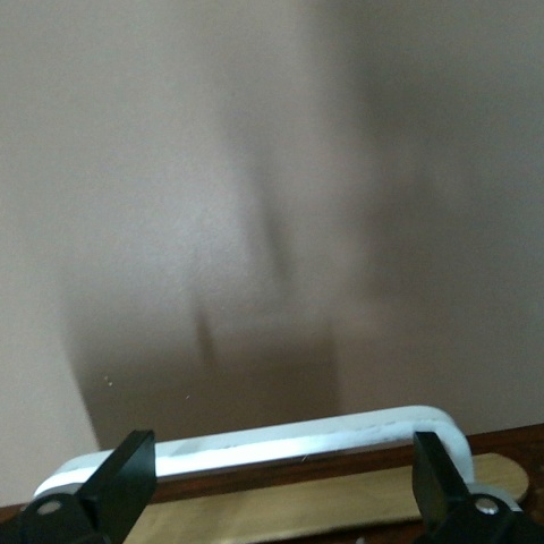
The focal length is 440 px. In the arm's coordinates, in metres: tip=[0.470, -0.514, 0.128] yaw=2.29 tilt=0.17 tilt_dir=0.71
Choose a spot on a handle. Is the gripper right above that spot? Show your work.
Handle: pixel (287, 438)
Spot straight below the gripper: (285, 442)
Offset right in the picture ≈ 0.001 m
Offset up in the picture ≈ 0.004 m
Picture right, in the arm's axes = (cos(yaw), sin(yaw)) = (cos(2.29), sin(2.29)) = (-0.659, 0.752)
Picture up, in the arm's axes = (-sin(yaw), cos(yaw)) = (-0.752, -0.659)
Move = offset right * picture right + offset up * picture up = 0.001 * (-0.659, 0.752) + 0.004 * (-0.752, -0.659) = (-0.004, -0.002) m
Target = tip + move = (0.470, -0.514) + (-0.004, -0.002) = (0.466, -0.516) m
Distance to move = sqrt((-0.004)^2 + (-0.002)^2) = 0.004 m
Lined up (within 0.02 m)? 0.004 < 0.02, so yes
